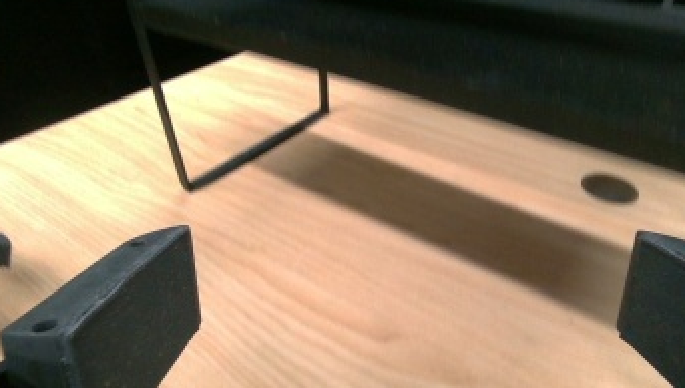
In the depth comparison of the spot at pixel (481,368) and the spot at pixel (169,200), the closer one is the spot at pixel (481,368).
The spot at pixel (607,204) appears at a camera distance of 324 mm.
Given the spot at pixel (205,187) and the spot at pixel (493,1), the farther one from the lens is the spot at pixel (205,187).
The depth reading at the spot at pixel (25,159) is 402 mm.
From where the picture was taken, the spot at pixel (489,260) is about 284 mm away.
